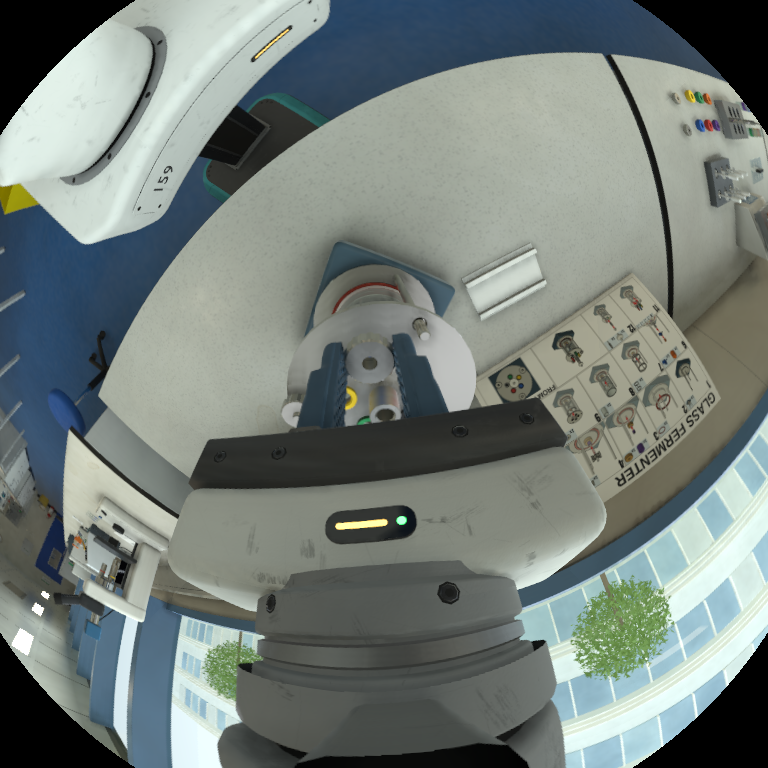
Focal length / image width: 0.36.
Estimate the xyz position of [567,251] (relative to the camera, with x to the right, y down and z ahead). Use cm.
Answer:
(30.1, -21.7, 34.6)

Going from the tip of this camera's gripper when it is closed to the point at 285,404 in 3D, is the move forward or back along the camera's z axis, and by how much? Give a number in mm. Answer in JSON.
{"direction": "forward", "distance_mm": 43}

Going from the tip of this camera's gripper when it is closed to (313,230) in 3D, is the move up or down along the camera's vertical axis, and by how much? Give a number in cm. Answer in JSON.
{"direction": "up", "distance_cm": 18.6}

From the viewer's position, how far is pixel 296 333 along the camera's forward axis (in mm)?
406

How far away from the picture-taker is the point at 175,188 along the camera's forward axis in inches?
6.70

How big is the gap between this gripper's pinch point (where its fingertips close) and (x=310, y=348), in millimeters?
57

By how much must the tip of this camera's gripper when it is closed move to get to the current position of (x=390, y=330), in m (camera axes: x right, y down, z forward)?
(0.013, -0.019, 0.031)

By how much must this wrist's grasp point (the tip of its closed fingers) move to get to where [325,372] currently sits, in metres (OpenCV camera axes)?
(-0.019, 0.013, -0.034)

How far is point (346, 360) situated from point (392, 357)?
2.6 cm

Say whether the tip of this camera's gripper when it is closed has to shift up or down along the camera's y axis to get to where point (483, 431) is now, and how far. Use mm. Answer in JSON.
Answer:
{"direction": "down", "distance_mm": 32}

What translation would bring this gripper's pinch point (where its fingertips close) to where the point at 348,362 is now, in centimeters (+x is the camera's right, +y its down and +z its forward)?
(-1.1, 0.7, -1.0)

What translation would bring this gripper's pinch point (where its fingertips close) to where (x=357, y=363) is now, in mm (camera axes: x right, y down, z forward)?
(-6, 7, -9)

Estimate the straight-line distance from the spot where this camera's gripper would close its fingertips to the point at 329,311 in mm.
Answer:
196

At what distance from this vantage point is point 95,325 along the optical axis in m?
1.033

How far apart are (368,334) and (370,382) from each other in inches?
1.12

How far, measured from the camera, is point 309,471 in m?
0.066

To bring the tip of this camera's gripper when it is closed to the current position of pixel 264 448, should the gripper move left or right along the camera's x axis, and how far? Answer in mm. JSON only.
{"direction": "left", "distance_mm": 26}

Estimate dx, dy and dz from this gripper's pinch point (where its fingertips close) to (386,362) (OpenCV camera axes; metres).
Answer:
(0.010, 0.007, -0.008)

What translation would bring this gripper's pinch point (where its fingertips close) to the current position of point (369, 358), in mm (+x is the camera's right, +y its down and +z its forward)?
(0, 3, 5)

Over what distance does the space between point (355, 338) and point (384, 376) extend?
0.028m
